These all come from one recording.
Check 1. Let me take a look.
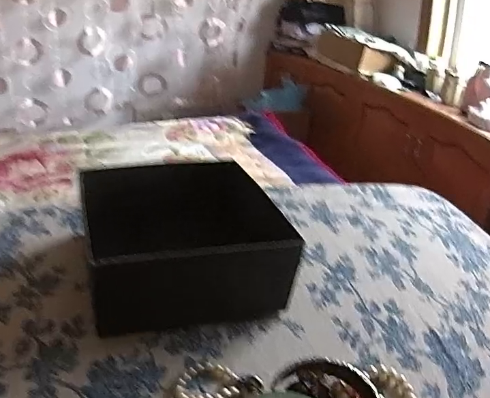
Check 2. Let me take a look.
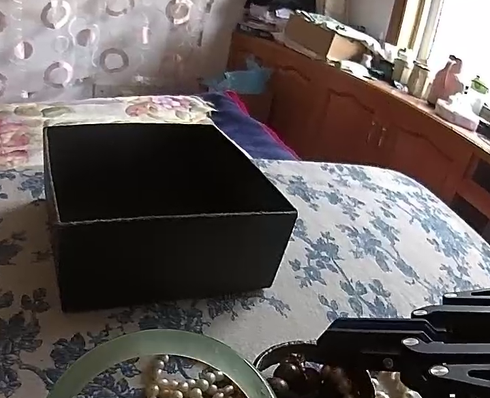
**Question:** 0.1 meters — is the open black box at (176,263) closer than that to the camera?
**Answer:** no

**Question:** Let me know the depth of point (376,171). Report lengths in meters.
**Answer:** 0.51 meters

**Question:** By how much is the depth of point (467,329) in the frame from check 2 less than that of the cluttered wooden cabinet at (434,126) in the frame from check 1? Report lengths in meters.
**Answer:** 1.26 meters

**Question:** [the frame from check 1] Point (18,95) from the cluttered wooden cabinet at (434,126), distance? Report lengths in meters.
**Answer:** 1.83 meters

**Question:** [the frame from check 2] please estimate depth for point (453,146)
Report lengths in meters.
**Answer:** 1.30 meters

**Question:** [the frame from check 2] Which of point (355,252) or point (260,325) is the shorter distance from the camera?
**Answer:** point (260,325)

